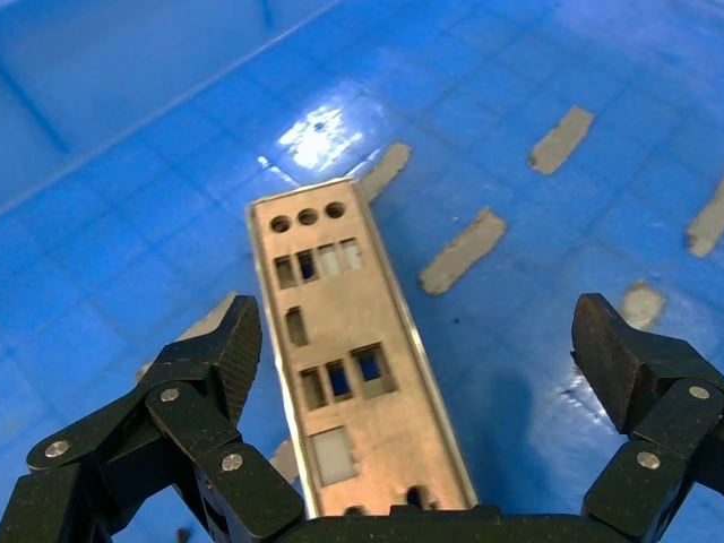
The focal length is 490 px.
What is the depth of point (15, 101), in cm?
19.5
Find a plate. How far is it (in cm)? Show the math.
Position in the image: (348, 341)
Opposite edges: (278, 374), (419, 339)
Size in pixels = sqrt((419 - 278)**2 + (374 - 339)**2) = 145 px
Actual size ~ 4.7 cm
Depth = focal length * actual size / size in pixels = 490 * 4.7 / 145 = 15.9 cm
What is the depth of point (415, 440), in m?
0.147
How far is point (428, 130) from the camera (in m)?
0.232
